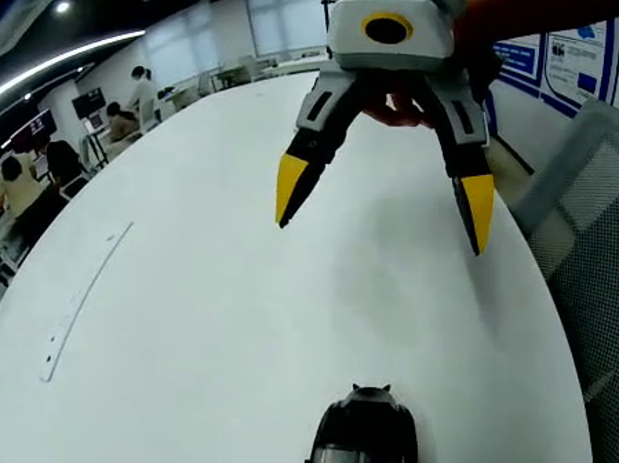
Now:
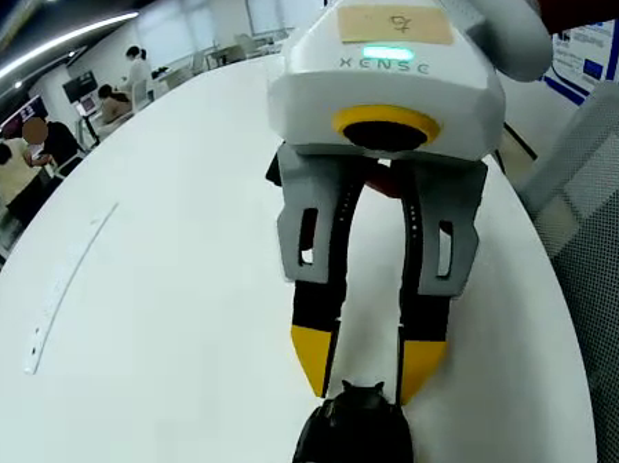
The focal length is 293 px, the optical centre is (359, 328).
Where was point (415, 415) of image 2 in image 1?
[421, 416]
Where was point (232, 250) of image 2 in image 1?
[245, 264]
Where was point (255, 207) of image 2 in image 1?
[266, 224]
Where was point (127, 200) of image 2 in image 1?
[138, 214]
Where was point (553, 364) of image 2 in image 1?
[551, 368]
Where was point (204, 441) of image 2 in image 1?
[219, 444]
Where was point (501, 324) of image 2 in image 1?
[500, 332]
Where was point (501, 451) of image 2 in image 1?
[503, 450]
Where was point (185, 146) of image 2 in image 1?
[194, 164]
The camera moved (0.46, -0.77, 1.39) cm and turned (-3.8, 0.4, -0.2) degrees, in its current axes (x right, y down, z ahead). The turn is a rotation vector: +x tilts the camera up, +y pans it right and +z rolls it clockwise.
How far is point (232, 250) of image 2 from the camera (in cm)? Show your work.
In image 1: (245, 264)
Lens distortion: too large to triangulate
Depth by eye ≈ 25.1 cm
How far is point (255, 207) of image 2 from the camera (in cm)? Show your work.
In image 1: (266, 224)
Lens distortion: too large to triangulate
Depth by eye ≈ 28.0 cm
